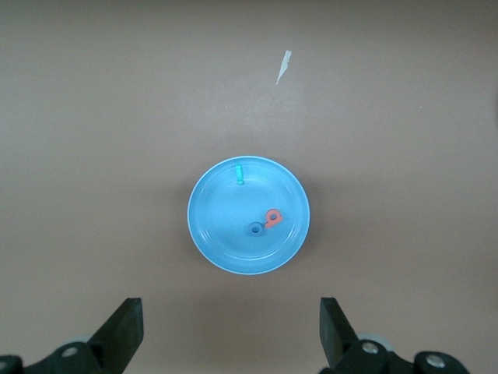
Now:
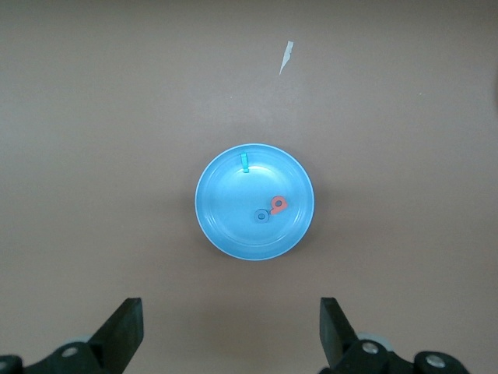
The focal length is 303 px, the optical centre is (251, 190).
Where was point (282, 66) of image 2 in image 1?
[279, 76]
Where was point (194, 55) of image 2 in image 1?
[188, 63]
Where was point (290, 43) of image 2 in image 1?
[288, 52]
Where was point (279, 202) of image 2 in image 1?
[274, 215]
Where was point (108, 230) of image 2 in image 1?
[98, 241]
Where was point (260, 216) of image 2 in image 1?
[254, 230]
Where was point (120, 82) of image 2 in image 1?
[111, 89]
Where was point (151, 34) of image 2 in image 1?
[143, 40]
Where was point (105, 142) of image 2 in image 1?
[95, 151]
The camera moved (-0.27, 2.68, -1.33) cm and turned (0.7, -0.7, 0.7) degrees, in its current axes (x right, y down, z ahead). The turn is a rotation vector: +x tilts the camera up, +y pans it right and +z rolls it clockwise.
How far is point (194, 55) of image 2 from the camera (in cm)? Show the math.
In image 1: (188, 63)
Lens distortion: small
Without the rotation = (188, 63) rotated by (-0.7, 0.7, -0.7) degrees = (191, 68)
Parallax in y = 68 - 55 = 13 px
Pixels from centre = 68 - 190 = -122 px
Depth = (focal length * move down - pixels from centre * move ahead) / parallax = (303 * 2.68 - (-122) * (-1.33)) / 13 = (812.04 - 162.26) / 13 = 649.78 / 13 = 50.0 cm
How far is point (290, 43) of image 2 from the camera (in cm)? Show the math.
In image 1: (288, 52)
Lens distortion: small
Without the rotation = (288, 52) rotated by (-0.7, 0.7, -0.7) degrees = (290, 56)
Parallax in y = 56 - 43 = 13 px
Pixels from centre = 56 - 190 = -134 px
Depth = (focal length * move down - pixels from centre * move ahead) / parallax = (303 * 2.68 - (-134) * (-1.33)) / 13 = (812.04 - 178.22) / 13 = 633.82 / 13 = 48.8 cm
